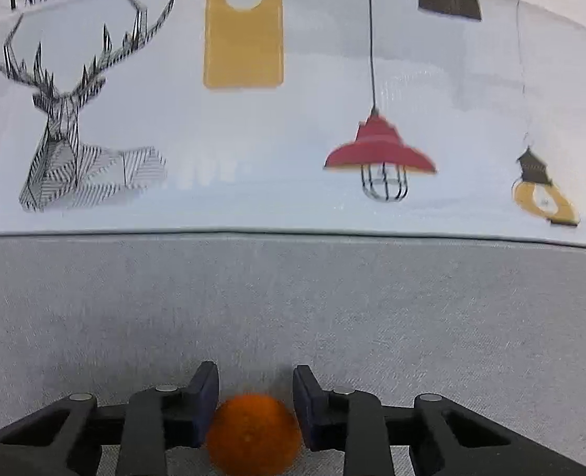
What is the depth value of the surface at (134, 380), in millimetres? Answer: I'd estimate 165 millimetres.
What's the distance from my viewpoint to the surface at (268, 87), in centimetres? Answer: Roughly 27.9 centimetres.
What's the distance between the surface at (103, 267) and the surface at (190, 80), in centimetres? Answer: Somewhere around 15.8 centimetres.
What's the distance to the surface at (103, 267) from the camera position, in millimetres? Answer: The surface at (103, 267) sits about 212 millimetres away.
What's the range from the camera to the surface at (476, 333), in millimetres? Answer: I'd say 188 millimetres.
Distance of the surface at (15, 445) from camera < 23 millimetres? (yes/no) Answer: no
